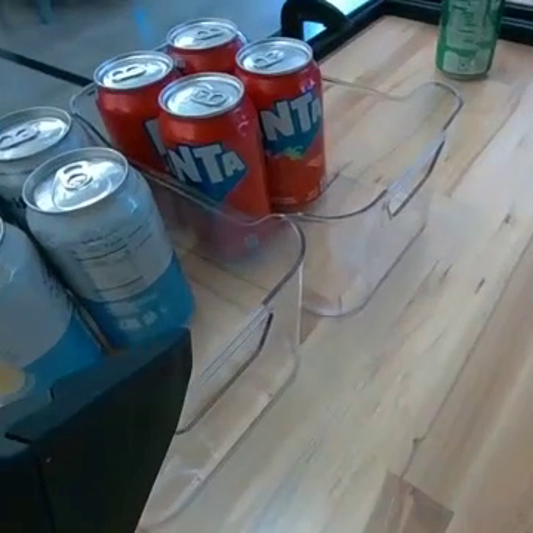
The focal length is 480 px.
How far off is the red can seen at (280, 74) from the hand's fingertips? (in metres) I'd put it at 0.268 metres.
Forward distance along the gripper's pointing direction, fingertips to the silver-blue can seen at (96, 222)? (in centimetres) It's 14.5 centimetres.
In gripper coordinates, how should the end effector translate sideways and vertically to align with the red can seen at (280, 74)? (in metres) Move 0.040 metres left and 0.070 metres up.
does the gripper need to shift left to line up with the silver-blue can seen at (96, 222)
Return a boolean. true
